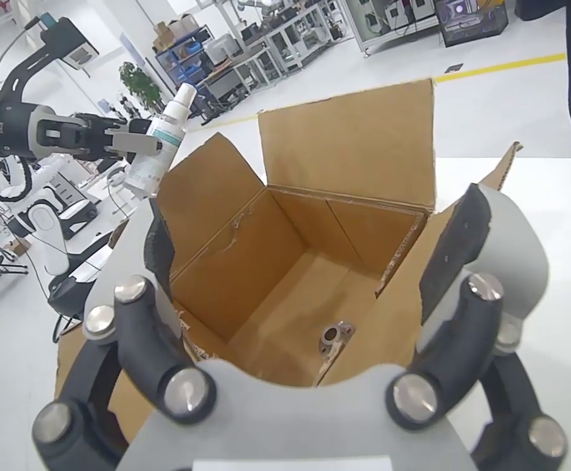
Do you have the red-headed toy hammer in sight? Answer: No
Using depth, how far is pixel x=464, y=377 from pixel x=255, y=106, in centimetres? Use a full sentence. Answer: The Euclidean distance from pixel x=464, y=377 to pixel x=255, y=106 measures 472.3 cm.
i need the depth for the green plant
Measure in centimetres. Use a full sentence. Answer: The camera is separated from the green plant by 535.4 cm.
